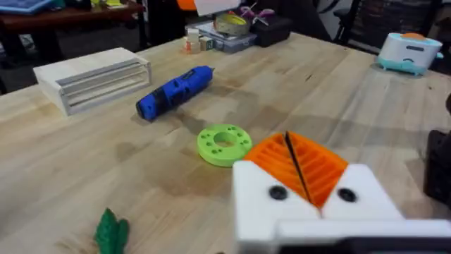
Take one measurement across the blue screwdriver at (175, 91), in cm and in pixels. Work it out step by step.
Physical size ≈ 4.9 cm
Endpoints: (169, 80), (182, 102)
Size in the image = √((182 − 169)² + (102 − 80)²) = 26 px
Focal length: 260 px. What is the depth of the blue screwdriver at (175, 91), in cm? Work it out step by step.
Depth = focal length × physical size / size in the image = 260 × 4.9 / 26 = 49.0 cm
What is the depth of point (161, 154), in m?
0.40
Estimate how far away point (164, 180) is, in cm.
36.1
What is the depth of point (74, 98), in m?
0.47
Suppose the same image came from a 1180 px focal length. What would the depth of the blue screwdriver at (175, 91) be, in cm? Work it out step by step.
Depth = focal length × physical size / size in the image = 1180 × 4.9 / 26 = 222.4 cm
